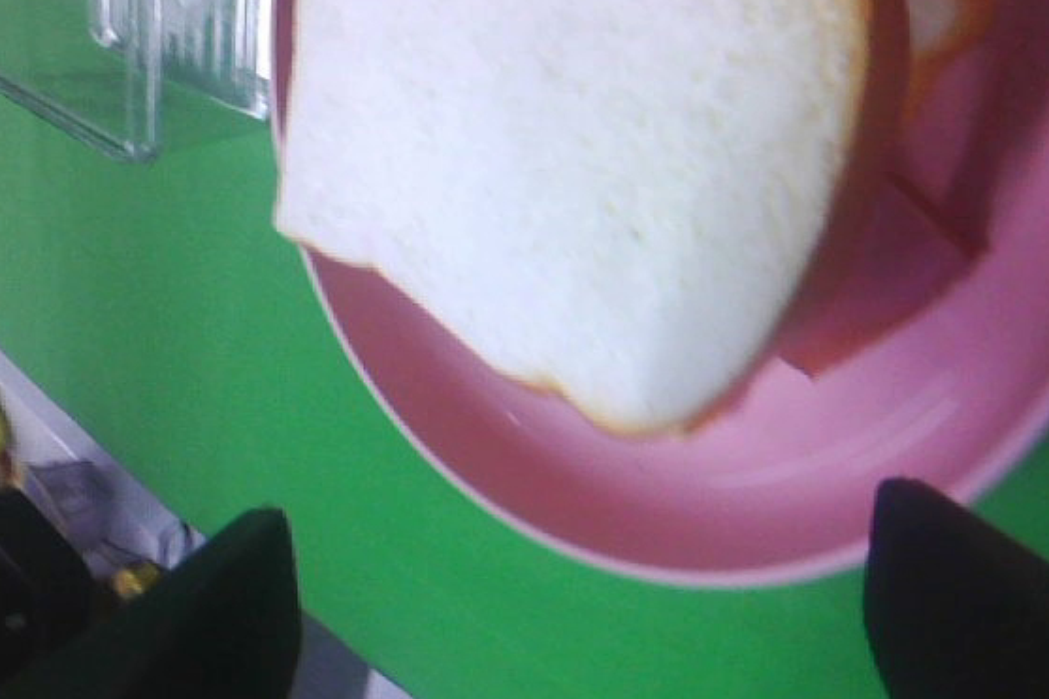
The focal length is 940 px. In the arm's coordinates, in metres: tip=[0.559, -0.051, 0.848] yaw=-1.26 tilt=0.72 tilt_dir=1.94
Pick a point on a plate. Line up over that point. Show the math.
Plate: at (1034, 144)
Spot straight below the gripper: (862, 343)
Offset right in the image ≈ 0.021 m
Offset up in the image ≈ 0.042 m
Image right, in the arm's axes = (cos(yaw), sin(yaw)) = (cos(-1.26), sin(-1.26)) = (0.306, -0.952)
Image up, in the arm's axes = (-sin(yaw), cos(yaw)) = (0.952, 0.306)
Move = offset right × image right + offset up × image up = 0.021 × (0.306, -0.952) + 0.042 × (0.952, 0.306) = (0.046, -0.007) m
Goal = tip + move = (0.559, -0.051) + (0.046, -0.007) = (0.605, -0.058) m
Distance to move = √(0.046² + (-0.007)²) = 0.047 m
Lined up to begin with (within 0.02 m)? 0.047 ≥ 0.02, so no
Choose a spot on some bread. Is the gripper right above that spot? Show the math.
Bread: at (594, 125)
Spot straight below the gripper: (862, 343)
Offset right in the image ≈ -0.037 m
Offset up in the image ≈ 0.043 m
Image right, in the arm's axes = (cos(yaw), sin(yaw)) = (cos(-1.26), sin(-1.26)) = (0.306, -0.952)
Image up, in the arm's axes = (-sin(yaw), cos(yaw)) = (0.952, 0.306)
Move = offset right × image right + offset up × image up = -0.037 × (0.306, -0.952) + 0.043 × (0.952, 0.306) = (0.030, 0.048) m
Goal = tip + move = (0.559, -0.051) + (0.030, 0.048) = (0.589, -0.003) m
Distance to move = √(0.030² + 0.048²) = 0.057 m
Lined up (within 0.02 m)? 0.057 ≥ 0.02, so no
